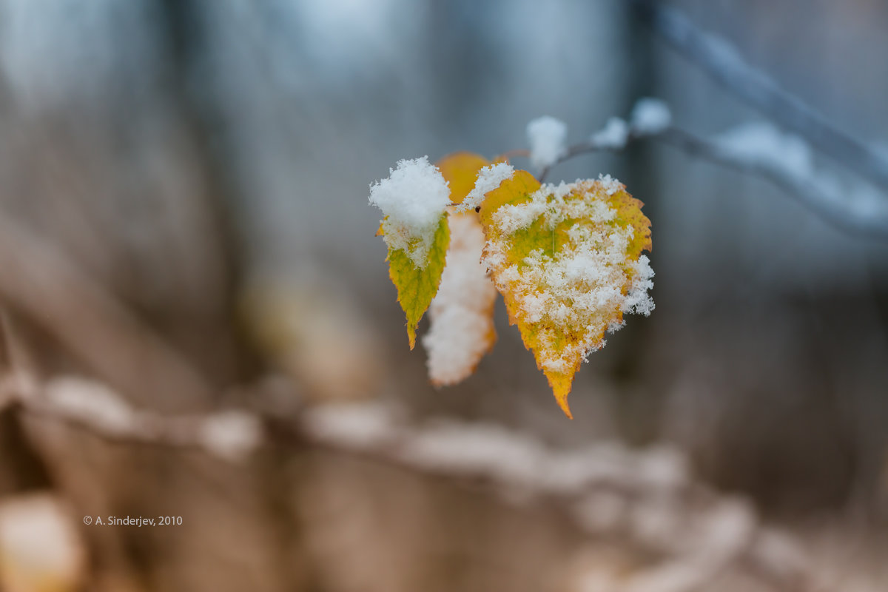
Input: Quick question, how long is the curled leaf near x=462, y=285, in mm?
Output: Lengthwise, the curled leaf near x=462, y=285 comes in at around 39 mm.
